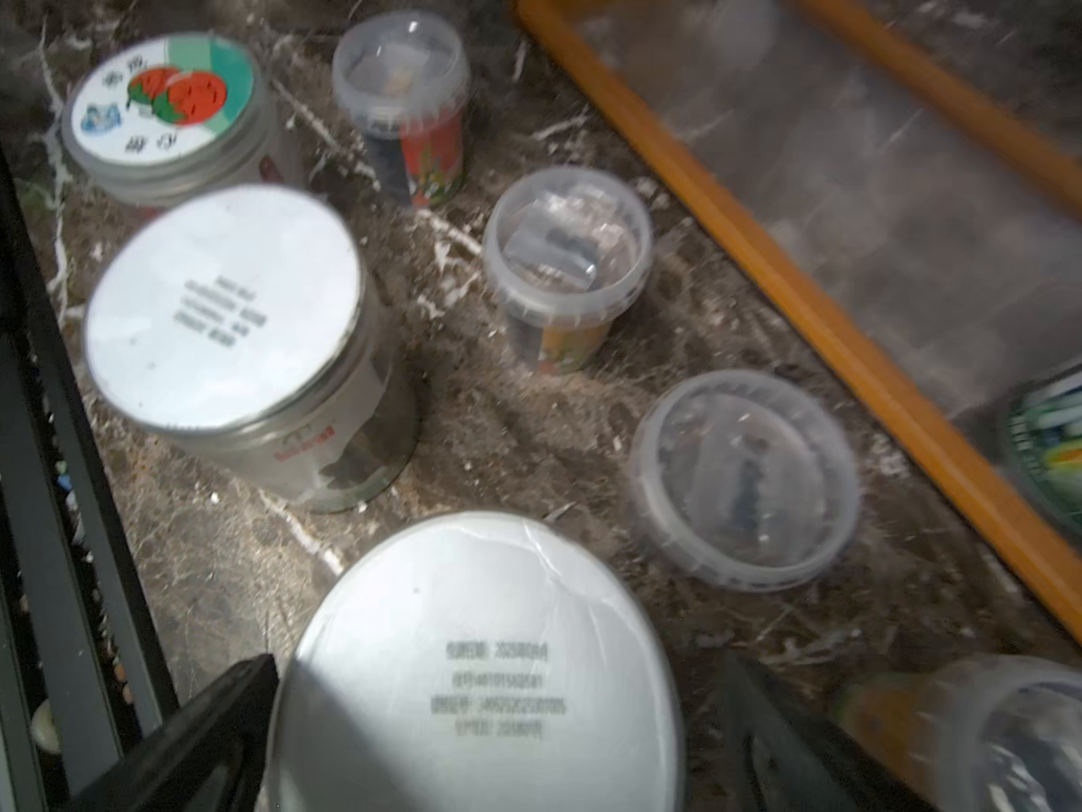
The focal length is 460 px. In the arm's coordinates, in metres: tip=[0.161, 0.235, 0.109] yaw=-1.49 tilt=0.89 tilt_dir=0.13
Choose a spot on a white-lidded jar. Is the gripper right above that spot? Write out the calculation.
White-lidded jar: at (170, 128)
Where the gripper would land: (494, 676)
Error right in the image ≈ -0.135 m
Error up in the image ≈ 0.181 m
Image right, in the arm's axes = (cos(yaw), sin(yaw)) = (cos(-1.49), sin(-1.49)) = (0.081, -0.997)
Image up, in the arm's axes = (-sin(yaw), cos(yaw)) = (0.997, 0.081)
Move = error right × image right + error up × image up = -0.135 × (0.081, -0.997) + 0.181 × (0.997, 0.081) = (0.170, 0.149) m
New position = tip + move = (0.161, 0.235) + (0.170, 0.149) = (0.331, 0.384) m
Length of the move = √(0.170² + 0.149²) = 0.226 m
Lined up (within 0.02 m)? 0.226 ≥ 0.02, so no
